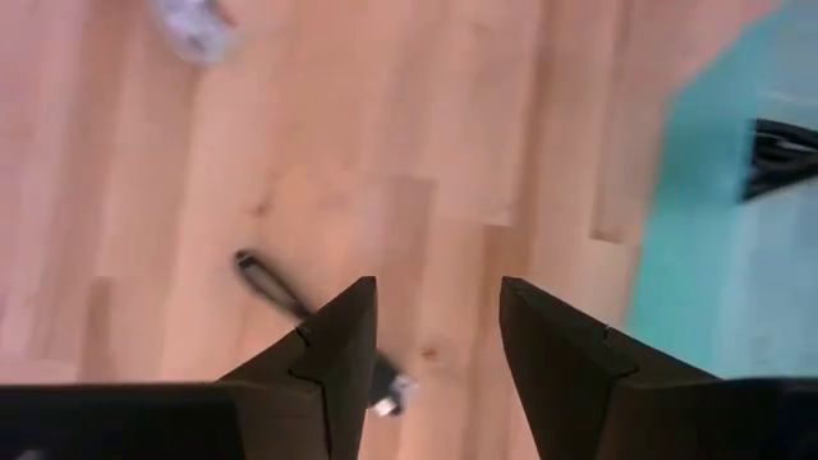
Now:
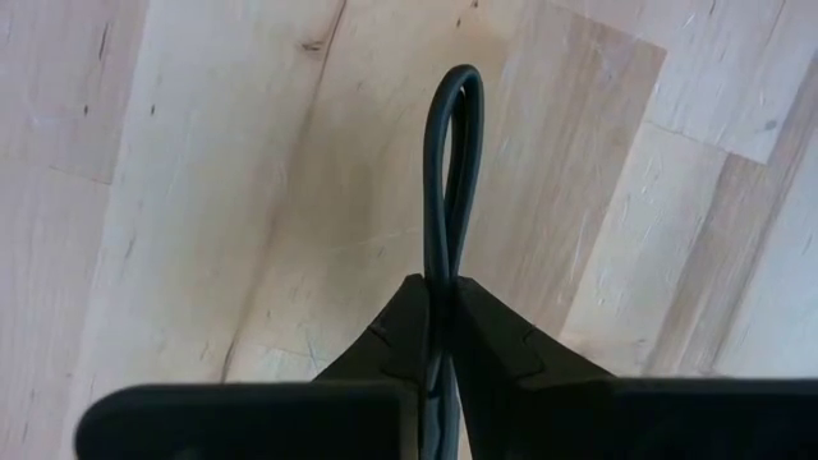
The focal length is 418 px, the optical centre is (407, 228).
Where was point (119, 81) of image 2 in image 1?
[171, 241]
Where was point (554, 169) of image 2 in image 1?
[386, 249]
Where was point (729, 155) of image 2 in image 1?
[484, 225]
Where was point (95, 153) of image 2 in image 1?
[161, 276]
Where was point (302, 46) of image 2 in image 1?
[251, 211]
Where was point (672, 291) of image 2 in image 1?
[474, 306]
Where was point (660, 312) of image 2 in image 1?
[469, 320]
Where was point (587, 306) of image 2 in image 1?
[424, 321]
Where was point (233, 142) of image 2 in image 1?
[224, 261]
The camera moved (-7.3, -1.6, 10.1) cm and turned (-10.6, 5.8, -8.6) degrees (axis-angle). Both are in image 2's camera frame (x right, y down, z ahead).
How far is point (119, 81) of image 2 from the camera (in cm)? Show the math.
Match in image 1: (171, 241)
Lens distortion: small
With the camera's turn undone = (171, 241) rotated by (10.6, -5.8, 8.6) degrees = (113, 119)
Disparity in y = 119 − 81 = 38 px
Pixels from centre = 119 − 228 = -109 px
Depth = (focal length × move down − pixels from centre × move ahead) ÷ disparity = (418 × (-1.6) − (-109) × 10.1) ÷ 38 = (-668.8 − (-1100.9)) ÷ 38 = 432.1 ÷ 38 = 11.4 cm
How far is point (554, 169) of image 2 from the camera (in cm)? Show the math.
Match in image 1: (386, 249)
Lens distortion: small
With the camera's turn undone = (386, 249) rotated by (10.6, -5.8, 8.6) degrees = (346, 165)
Disparity in x = 346 − 554 = -208 px
Pixels from centre = 346 − 407 = -61 px
Depth = (focal length × move right − pixels from centre × move ahead) ÷ disparity = (418 × (-7.3) − (-61) × 10.1) ÷ (-208) = (-3051.4 − (-616.1)) ÷ (-208) = -2435.3 ÷ (-208) = 11.7 cm
